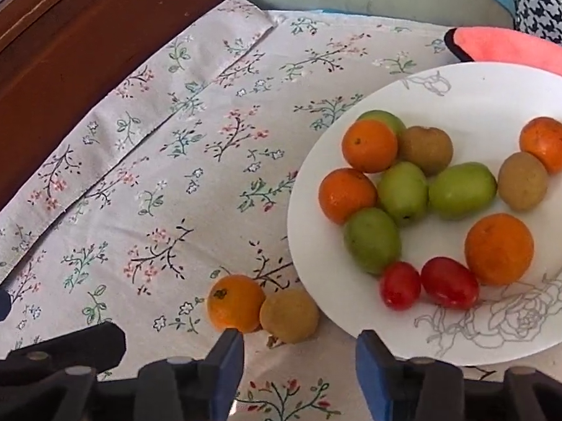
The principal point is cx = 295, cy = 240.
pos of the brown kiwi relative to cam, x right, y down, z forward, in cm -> (-0.3, 4.0, 21.7)
